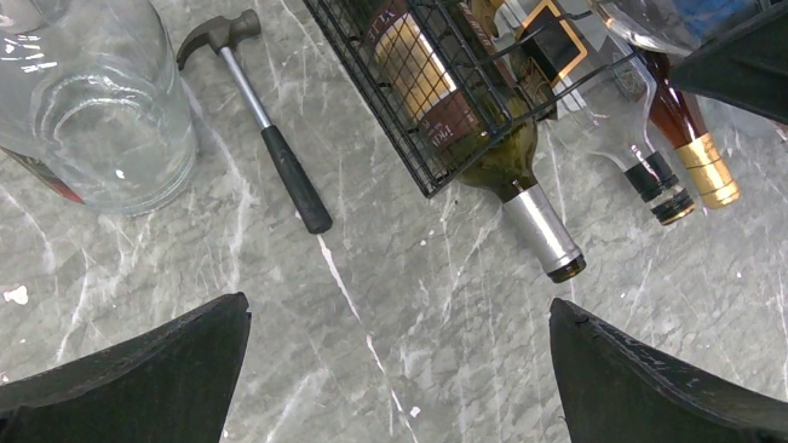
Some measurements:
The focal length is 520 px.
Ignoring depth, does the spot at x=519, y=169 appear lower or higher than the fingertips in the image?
Higher.
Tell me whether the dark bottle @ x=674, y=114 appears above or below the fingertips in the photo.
Above.
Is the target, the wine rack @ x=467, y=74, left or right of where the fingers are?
Right.
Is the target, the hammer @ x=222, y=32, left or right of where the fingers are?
Left.
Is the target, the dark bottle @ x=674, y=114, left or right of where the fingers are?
Right.
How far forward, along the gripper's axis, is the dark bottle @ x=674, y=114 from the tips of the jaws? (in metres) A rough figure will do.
~0.28 metres.
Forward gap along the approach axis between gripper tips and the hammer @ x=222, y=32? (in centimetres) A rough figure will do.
~26 centimetres.
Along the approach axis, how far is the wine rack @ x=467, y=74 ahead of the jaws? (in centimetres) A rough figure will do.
~22 centimetres.
